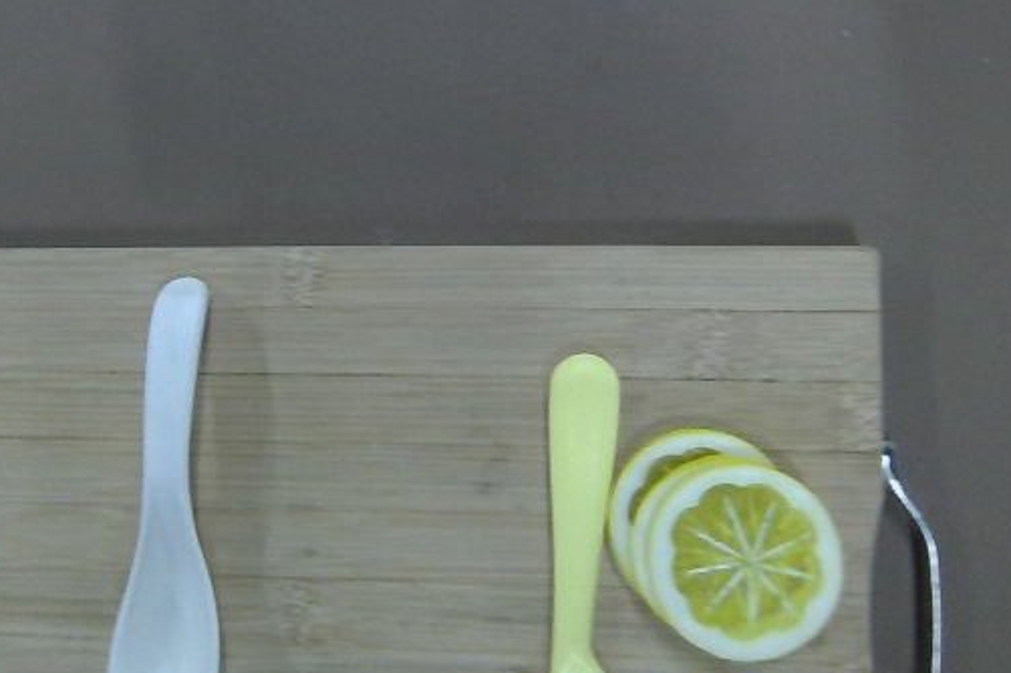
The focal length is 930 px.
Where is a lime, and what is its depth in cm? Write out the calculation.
Pixel: (736, 543)
Edges: (662, 481), (814, 634)
Size in pixels = sqrt((814 - 662)^2 + (634 - 481)^2) = 216 px
True size: about 6.2 cm
Distance from the camera = focal length * true size / size in pixels = 930 * 6.2 / 216 = 26.7 cm
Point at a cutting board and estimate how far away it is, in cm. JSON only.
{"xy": [369, 440], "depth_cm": 30.6}
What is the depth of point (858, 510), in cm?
29.4
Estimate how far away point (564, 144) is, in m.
0.319
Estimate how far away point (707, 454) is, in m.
0.289
